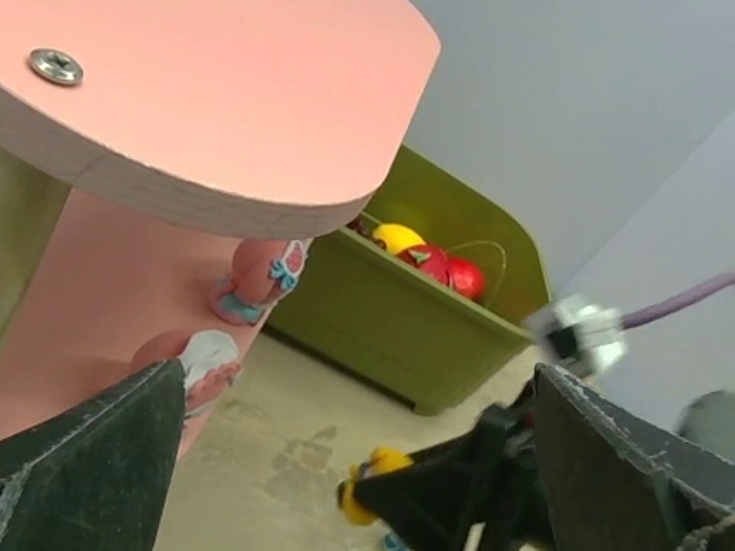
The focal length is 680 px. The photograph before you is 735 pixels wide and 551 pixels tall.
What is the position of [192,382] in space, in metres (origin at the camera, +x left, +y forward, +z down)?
(0.070, 0.275, 0.043)

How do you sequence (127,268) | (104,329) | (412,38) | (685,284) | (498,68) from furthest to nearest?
(685,284) > (498,68) > (412,38) > (127,268) > (104,329)

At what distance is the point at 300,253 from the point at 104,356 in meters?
0.119

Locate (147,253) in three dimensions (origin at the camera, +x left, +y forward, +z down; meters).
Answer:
(0.128, 0.398, -0.013)

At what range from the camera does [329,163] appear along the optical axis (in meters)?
0.223

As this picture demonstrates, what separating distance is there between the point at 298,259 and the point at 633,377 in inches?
32.86

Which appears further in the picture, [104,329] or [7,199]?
[104,329]

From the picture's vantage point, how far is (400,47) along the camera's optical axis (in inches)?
14.83

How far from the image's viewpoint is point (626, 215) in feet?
3.748

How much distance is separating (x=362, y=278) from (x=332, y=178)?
0.417 meters

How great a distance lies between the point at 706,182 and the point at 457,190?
0.455 metres

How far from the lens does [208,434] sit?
575mm

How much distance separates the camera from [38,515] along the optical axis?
8.7 cm

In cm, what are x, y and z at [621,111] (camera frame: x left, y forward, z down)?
(-37.5, 97.6, -24.3)

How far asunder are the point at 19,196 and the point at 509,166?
88.3 cm

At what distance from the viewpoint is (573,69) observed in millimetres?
904

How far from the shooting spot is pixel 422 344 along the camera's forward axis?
0.673 metres

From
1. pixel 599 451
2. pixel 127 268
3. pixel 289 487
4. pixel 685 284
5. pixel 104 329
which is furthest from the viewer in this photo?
pixel 685 284

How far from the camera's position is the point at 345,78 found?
28.8cm

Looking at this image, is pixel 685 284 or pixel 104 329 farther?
pixel 685 284

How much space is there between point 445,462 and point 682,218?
0.856m

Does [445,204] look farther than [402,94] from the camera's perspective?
Yes

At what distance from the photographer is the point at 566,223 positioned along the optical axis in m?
1.116
